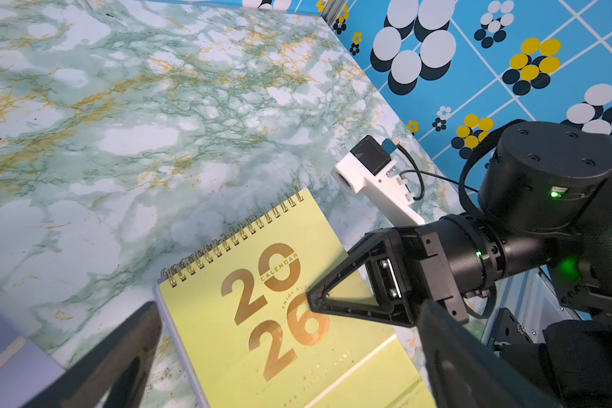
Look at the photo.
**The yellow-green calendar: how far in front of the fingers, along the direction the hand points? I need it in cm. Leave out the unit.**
5.9

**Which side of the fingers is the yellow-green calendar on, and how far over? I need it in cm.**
left 0.7

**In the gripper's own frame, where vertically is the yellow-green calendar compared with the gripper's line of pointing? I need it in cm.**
down 13.5

